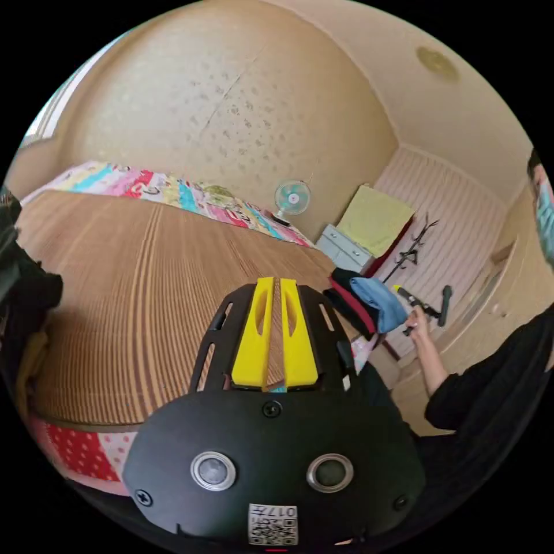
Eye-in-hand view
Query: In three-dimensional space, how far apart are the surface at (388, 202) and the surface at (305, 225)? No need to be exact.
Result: 4 ft.
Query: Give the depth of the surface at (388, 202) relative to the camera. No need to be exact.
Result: 6 ft.
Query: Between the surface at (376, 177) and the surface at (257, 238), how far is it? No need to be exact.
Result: 9 ft.
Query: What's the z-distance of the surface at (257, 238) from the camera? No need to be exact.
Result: 3 ft.
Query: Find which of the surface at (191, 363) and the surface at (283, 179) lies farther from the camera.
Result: The surface at (283, 179).
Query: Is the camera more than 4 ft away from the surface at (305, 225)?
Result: Yes.
